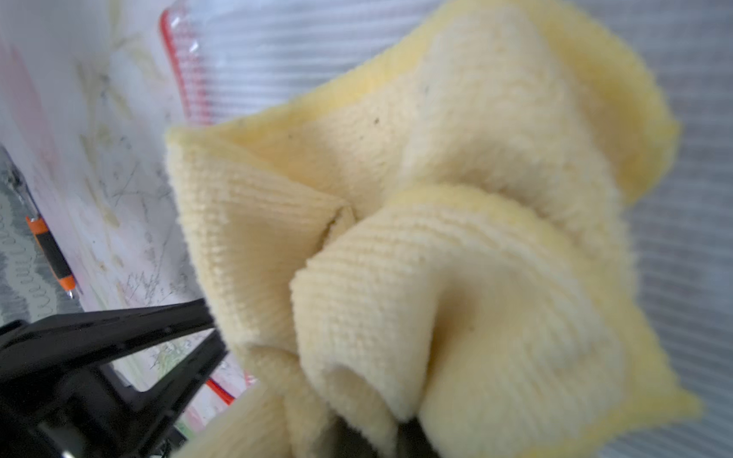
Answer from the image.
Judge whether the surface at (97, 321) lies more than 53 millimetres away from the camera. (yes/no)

yes

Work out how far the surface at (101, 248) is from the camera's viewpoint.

It's roughly 273 millimetres from the lens.

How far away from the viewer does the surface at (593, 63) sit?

Somewhere near 51 millimetres.

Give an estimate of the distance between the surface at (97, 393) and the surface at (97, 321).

Around 26 millimetres.

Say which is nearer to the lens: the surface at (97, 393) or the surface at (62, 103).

The surface at (97, 393), by the look of it.

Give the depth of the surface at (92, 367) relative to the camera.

The depth is 114 millimetres.

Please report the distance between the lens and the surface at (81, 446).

The depth is 110 millimetres.

